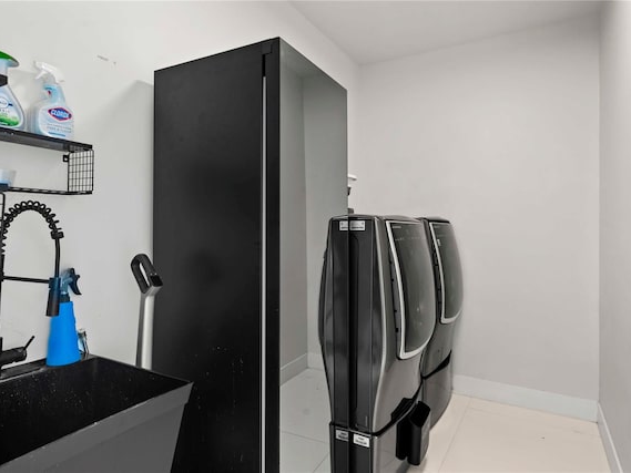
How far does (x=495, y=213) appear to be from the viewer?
288 cm

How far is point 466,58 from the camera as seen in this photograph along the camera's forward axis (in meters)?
2.99

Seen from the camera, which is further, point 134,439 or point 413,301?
point 413,301

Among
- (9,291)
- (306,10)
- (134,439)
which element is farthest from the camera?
(306,10)

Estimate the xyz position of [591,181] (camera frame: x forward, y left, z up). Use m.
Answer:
(2.57, -1.91, 0.38)

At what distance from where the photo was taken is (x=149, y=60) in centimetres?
166

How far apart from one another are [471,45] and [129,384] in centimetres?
319

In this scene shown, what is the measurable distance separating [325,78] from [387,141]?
6.06ft

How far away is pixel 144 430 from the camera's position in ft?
3.24

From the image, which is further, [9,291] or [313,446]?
[313,446]

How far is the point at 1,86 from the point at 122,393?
3.14 feet

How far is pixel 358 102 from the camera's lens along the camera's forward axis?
346 cm

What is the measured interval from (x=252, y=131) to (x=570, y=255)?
244 centimetres

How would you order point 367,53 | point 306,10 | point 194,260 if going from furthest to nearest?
point 367,53
point 306,10
point 194,260

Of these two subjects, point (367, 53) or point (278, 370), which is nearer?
point (278, 370)

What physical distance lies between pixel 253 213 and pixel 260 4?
1553 mm

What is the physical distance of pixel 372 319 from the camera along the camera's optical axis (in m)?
1.52

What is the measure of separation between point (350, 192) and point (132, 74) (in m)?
1.95

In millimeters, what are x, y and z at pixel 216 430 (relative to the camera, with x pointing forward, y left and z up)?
(1443, 364, -720)

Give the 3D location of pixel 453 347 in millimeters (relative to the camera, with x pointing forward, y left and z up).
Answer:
(2968, -1080, -869)

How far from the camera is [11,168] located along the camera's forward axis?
4.05 feet

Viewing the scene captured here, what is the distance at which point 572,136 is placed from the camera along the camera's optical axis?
8.60ft

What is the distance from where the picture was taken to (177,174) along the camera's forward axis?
156 centimetres
